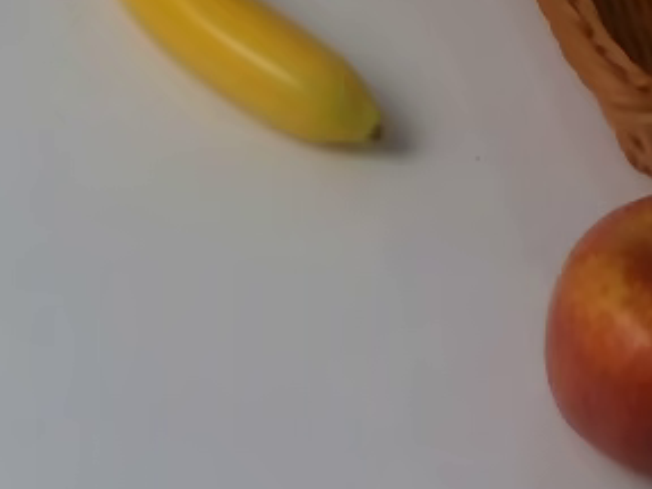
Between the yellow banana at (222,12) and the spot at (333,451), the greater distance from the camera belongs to the yellow banana at (222,12).
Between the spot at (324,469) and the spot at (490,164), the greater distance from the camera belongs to the spot at (490,164).
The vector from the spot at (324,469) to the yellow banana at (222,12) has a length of 18.0 cm.
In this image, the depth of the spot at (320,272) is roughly 47.3 cm.
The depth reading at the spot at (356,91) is 49.2 cm.
